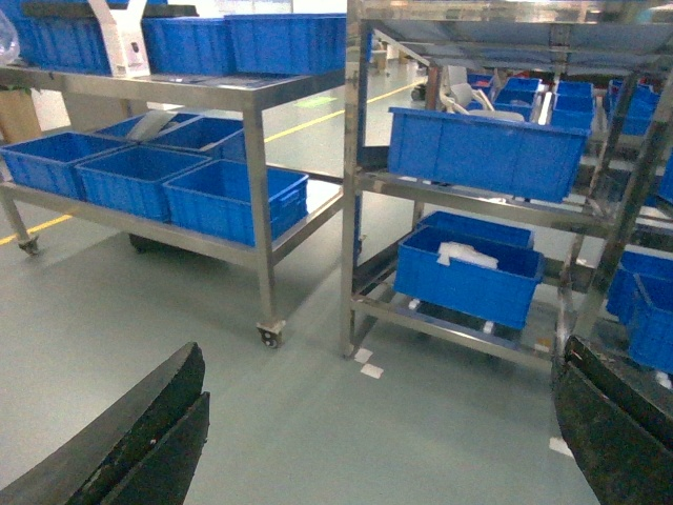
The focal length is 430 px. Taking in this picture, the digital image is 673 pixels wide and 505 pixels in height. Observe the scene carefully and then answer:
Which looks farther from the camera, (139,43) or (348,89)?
(139,43)

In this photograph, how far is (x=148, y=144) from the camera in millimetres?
1904

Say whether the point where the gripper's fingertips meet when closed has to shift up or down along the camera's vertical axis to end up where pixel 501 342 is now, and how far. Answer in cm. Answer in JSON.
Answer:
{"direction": "down", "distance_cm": 20.6}

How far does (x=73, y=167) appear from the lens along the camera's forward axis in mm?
1670

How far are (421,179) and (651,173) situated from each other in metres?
0.518

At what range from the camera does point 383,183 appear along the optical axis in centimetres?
113.9

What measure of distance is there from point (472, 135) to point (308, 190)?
0.922 metres

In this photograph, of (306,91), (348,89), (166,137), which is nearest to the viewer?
(348,89)

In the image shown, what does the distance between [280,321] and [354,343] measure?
28.8cm

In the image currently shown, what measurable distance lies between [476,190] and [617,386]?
1.094m

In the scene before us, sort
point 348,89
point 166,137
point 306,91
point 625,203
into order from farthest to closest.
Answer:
1. point 166,137
2. point 306,91
3. point 348,89
4. point 625,203

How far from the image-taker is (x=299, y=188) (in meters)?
1.532

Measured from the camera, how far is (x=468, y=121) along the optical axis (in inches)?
40.86

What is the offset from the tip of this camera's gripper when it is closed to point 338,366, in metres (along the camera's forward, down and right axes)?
(1.380, 0.340, -0.038)

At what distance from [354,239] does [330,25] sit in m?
0.703

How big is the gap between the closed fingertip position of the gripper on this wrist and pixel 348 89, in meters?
1.058

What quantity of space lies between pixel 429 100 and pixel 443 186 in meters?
0.688

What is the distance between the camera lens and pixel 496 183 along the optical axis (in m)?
1.064

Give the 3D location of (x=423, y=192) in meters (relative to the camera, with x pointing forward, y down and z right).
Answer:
(1.094, -0.182, 0.197)

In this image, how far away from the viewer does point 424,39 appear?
1.156 meters

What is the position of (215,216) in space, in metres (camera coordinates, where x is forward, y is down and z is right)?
(1.437, -0.158, -0.444)

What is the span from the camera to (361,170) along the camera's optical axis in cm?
117.5

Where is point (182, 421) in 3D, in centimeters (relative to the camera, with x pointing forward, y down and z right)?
(8.7, 3.3, -3.4)

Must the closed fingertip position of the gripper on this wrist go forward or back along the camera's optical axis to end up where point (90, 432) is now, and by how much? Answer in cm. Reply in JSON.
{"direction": "back", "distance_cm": 2.8}

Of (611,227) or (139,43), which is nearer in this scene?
(611,227)

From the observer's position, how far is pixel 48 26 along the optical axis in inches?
59.15

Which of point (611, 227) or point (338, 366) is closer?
point (611, 227)
